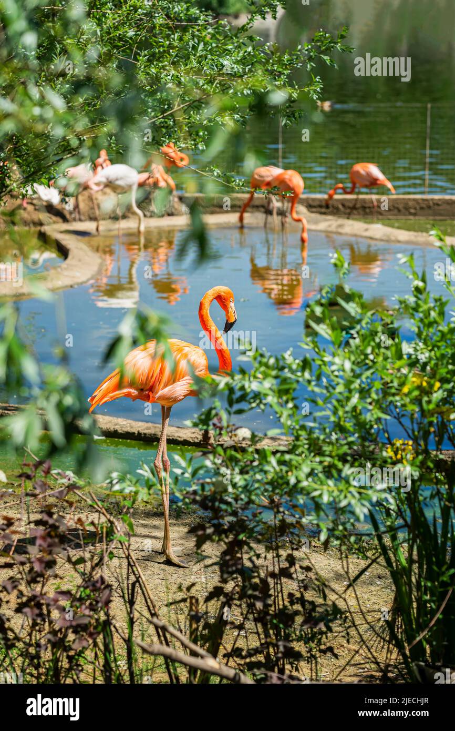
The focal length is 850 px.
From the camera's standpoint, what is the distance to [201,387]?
1858 mm

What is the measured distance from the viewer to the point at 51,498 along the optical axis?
4340mm

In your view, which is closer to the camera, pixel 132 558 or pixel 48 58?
pixel 132 558

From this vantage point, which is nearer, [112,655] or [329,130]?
[112,655]

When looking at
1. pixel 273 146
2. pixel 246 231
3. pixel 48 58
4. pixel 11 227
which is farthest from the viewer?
pixel 273 146

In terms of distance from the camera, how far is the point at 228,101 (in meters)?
1.69

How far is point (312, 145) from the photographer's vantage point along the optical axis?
27531 mm

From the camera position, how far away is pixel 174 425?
246 inches

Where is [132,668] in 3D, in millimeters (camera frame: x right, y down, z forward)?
(-277, 878, 2477)

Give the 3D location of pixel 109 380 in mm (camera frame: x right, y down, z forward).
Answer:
(-606, 77, 4359)

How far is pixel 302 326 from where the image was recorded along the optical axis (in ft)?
29.2

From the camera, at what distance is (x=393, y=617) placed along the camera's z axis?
2.80 meters

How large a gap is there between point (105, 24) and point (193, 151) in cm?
68

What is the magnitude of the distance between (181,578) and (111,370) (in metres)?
3.60

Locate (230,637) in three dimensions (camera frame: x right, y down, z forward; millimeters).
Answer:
(11, 1065, 3348)

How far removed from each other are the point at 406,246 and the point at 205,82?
34.2 ft

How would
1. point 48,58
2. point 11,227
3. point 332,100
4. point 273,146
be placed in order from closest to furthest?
point 11,227
point 48,58
point 273,146
point 332,100

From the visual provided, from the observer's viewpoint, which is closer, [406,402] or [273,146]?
[406,402]

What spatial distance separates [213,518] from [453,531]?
2.31 ft

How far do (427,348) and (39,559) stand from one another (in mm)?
1197

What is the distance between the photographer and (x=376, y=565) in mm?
4066

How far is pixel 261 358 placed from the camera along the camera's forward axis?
218 centimetres

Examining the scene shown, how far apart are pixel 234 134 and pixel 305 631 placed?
157cm
